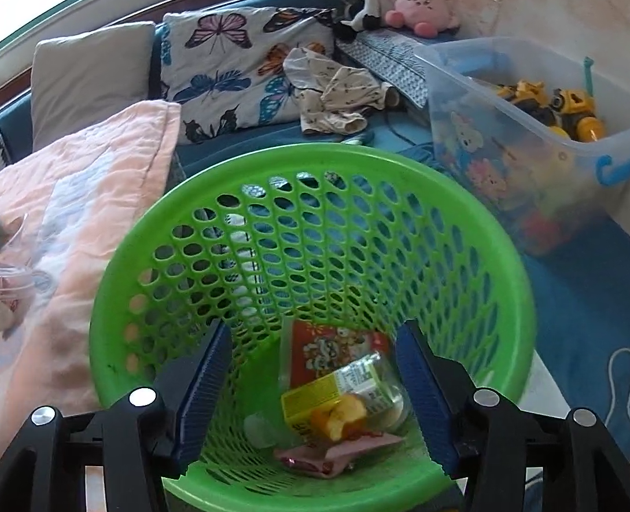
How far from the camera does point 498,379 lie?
16.1 centimetres

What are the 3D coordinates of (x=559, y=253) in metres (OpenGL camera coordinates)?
(0.428, -0.002, -0.521)

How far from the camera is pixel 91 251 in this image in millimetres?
261

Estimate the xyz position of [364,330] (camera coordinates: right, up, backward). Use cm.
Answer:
(5.5, -8.2, -38.5)

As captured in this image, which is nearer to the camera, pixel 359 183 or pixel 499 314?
pixel 499 314

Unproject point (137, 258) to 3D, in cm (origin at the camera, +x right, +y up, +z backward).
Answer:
(-12.4, -0.3, -22.9)

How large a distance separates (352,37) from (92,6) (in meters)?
1.432

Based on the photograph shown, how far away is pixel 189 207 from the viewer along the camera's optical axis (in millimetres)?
264

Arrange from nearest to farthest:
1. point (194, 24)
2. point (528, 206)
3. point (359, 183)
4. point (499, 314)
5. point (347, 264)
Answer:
point (499, 314) → point (359, 183) → point (347, 264) → point (528, 206) → point (194, 24)

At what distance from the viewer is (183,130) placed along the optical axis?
1.004m

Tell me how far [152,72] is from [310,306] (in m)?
1.090

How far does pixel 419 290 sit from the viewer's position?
0.312m

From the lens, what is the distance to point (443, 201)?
251mm

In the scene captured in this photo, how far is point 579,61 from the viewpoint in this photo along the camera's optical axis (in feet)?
1.622

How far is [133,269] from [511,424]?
0.769 ft

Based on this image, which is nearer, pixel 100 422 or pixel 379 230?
pixel 100 422

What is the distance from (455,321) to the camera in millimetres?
263

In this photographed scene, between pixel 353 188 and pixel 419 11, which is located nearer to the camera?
pixel 353 188

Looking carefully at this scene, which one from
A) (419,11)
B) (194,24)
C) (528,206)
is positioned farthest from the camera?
(194,24)

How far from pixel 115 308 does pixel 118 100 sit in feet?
3.534

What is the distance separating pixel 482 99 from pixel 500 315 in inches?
17.30

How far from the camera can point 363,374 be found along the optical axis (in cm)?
31.8

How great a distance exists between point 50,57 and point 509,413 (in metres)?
1.459
